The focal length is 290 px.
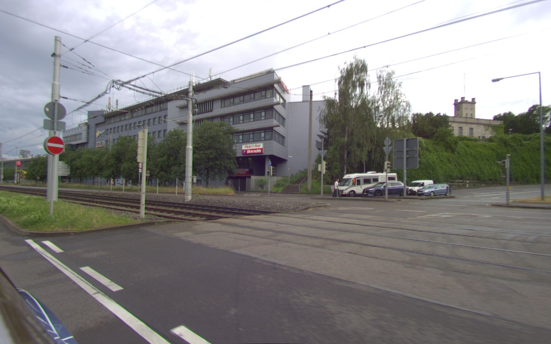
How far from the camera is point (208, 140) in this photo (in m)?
39.4

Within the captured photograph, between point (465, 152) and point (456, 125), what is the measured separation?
18.1m

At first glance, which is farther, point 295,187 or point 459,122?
point 459,122

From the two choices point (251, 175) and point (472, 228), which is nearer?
point (472, 228)

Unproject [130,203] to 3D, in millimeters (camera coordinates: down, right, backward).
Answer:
(2310, -10247, -20813)

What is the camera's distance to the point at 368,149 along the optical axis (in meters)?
38.2

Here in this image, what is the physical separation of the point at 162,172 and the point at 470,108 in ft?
264

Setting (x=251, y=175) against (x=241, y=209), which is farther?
(x=251, y=175)

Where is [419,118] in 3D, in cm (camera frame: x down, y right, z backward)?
(-1076, 3130, -6023)

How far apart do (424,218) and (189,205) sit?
13.5 metres

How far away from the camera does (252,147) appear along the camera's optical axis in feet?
163

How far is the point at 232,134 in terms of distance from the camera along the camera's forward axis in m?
43.8

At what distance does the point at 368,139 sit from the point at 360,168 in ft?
21.5

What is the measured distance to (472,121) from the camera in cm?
6863

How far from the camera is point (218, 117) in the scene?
54917 millimetres

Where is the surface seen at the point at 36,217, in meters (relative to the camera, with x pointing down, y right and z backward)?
(1.32, -6.88, -8.40)

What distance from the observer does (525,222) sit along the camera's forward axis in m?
10.6

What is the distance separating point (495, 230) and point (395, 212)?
18.1 ft

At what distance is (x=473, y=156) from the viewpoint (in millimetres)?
53857

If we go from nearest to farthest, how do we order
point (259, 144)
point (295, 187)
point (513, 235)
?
point (513, 235), point (295, 187), point (259, 144)

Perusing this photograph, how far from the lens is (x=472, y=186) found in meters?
50.6

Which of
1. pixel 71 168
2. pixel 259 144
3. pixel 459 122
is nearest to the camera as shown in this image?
pixel 259 144

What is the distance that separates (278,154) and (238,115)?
1016cm
